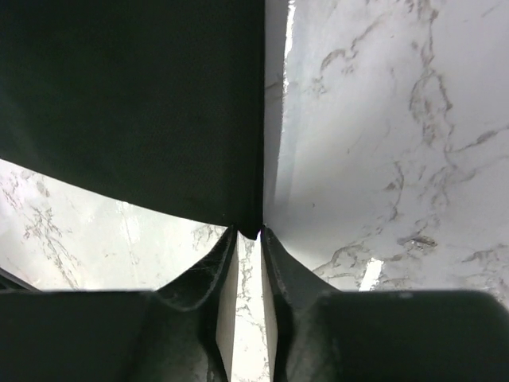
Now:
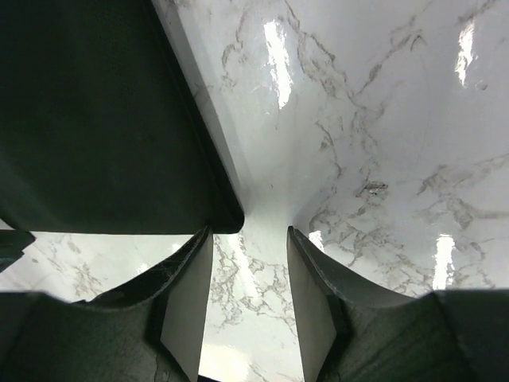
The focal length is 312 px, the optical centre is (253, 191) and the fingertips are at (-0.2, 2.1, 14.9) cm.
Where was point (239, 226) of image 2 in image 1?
[255, 231]
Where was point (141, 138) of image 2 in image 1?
[186, 114]
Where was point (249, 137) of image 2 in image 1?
[311, 150]
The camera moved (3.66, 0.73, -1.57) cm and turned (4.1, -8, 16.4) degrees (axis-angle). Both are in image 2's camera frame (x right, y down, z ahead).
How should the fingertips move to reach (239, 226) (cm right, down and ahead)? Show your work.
Same point in image 1: (255, 231)
Lens distortion: small
With the camera's turn undone = (255, 231) rotated by (-4.1, 8, -16.4) degrees = (313, 246)
Disparity in x = 313 - 239 = 74 px
Pixels from centre = 313 - 253 = 60 px
Depth = (focal length * move right - pixels from centre * move ahead) / disparity = (312 * 3.66 - 60 * (-1.57)) / 74 = (1141.92 - (-94.2)) / 74 = 1236.12 / 74 = 16.7 cm
Right of the camera = (x - centre x) * depth / focal length = (239 - 253) * 16.7 / 312 = -0.7 cm
Down from the camera = (y - centre y) * depth / focal length = (226 - 191) * 16.7 / 312 = 1.9 cm
Offset = (right, down, depth) - fingertips = (-0.7, 1.9, 16.7) - (-0.2, 2.1, 14.9) = (-0.5, -0.2, 1.8) cm
Between the fingers? maybe
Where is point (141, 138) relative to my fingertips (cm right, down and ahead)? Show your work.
Same point in image 1: (186, 114)
Lens distortion: small
With the camera's turn undone = (186, 114) rotated by (-4.1, 8, -16.4) degrees = (215, 154)
Disparity in x = 215 - 141 = 74 px
Pixels from centre = 215 - 253 = -38 px
Depth = (focal length * move right - pixels from centre * move ahead) / disparity = (312 * 3.66 - (-38) * (-1.57)) / 74 = (1141.92 - 59.66) / 74 = 1082.26 / 74 = 14.6 cm
Right of the camera = (x - centre x) * depth / focal length = (141 - 253) * 14.6 / 312 = -5.2 cm
Down from the camera = (y - centre y) * depth / focal length = (138 - 191) * 14.6 / 312 = -2.5 cm
Offset = (right, down, depth) - fingertips = (-5.2, -2.5, 14.6) - (-0.2, 2.1, 14.9) = (-5.0, -4.6, -0.3) cm
Between the fingers? no
